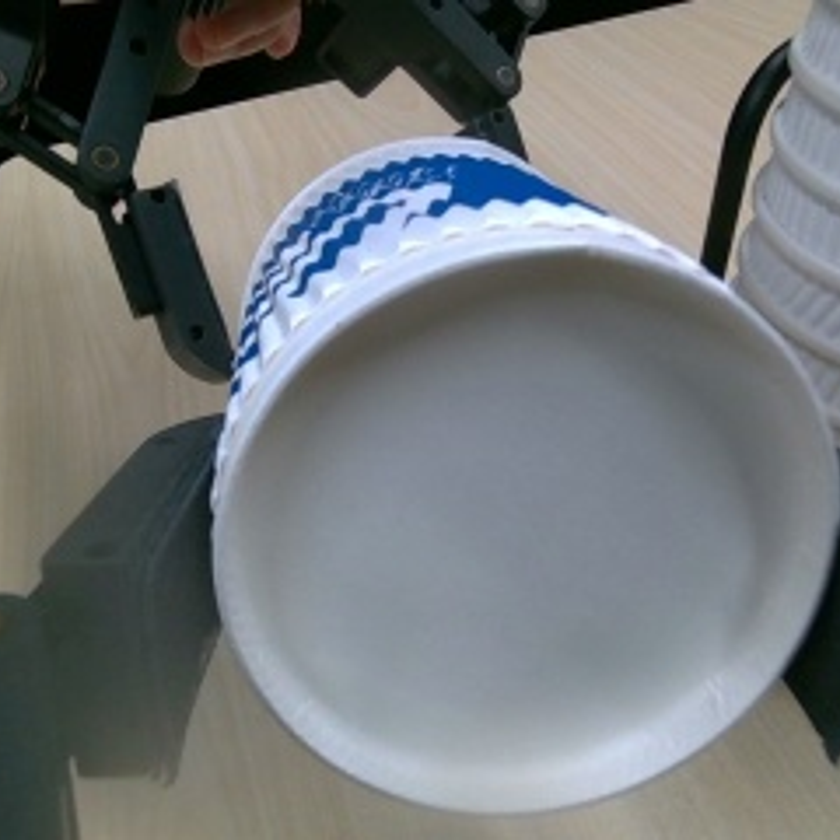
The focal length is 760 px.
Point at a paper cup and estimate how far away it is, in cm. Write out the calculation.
Location: (526, 463)
Endpoints: (343, 767), (650, 237)
Size in pixels = sqrt((650 - 343)^2 + (767 - 237)^2) = 612 px
Actual size: about 5.8 cm
Depth = focal length * actual size / size in pixels = 760 * 5.8 / 612 = 7.2 cm
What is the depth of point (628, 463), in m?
0.072
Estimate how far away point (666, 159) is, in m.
0.389
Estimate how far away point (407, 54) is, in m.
0.177
